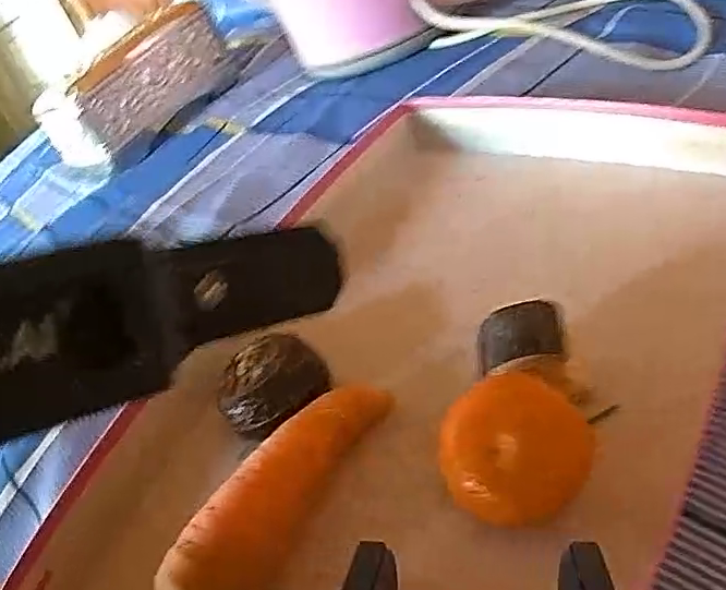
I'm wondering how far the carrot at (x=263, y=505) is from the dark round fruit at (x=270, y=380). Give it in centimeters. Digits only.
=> 5.0
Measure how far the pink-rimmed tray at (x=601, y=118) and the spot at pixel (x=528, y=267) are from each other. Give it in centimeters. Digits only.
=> 8.3
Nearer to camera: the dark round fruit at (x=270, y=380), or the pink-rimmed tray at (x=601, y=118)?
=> dark round fruit
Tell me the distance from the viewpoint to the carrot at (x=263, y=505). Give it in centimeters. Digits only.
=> 19.0
